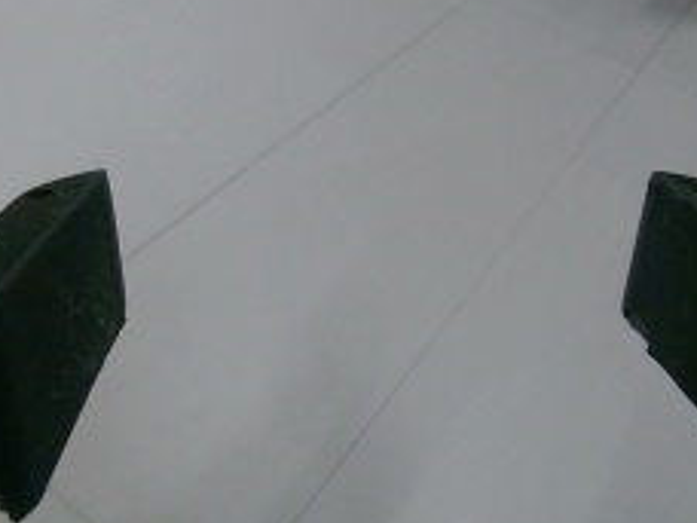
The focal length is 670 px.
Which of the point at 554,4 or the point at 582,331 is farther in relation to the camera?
the point at 554,4

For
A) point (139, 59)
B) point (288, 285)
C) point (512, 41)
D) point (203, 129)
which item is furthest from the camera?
point (512, 41)

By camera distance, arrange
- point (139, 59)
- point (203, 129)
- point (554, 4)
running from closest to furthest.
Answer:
1. point (203, 129)
2. point (139, 59)
3. point (554, 4)

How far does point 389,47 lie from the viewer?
301 millimetres

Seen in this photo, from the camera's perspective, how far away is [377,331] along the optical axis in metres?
0.20

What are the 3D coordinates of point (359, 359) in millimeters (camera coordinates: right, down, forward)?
(3, 28, 188)

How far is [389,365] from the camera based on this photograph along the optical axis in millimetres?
188

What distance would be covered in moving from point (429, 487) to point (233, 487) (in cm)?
4.8

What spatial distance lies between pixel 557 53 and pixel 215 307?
221 millimetres

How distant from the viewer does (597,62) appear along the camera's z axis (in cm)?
32.1

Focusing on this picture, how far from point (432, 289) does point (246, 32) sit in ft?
0.51

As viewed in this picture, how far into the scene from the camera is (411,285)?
209 millimetres

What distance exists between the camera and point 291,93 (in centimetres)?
26.7

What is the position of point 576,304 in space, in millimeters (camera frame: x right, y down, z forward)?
(73, 14, 215)

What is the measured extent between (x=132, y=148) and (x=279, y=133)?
0.05 meters

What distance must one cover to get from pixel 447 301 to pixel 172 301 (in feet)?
0.27

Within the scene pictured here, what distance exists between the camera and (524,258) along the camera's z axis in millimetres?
225

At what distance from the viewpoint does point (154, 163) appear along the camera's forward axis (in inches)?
8.96

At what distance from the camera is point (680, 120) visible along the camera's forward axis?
29.8 centimetres

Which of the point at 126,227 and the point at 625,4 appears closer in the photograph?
the point at 126,227

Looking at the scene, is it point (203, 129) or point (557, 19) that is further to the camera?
point (557, 19)

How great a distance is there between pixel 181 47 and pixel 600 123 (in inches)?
7.10

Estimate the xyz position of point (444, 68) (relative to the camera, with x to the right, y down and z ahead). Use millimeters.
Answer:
(43, -86, 297)
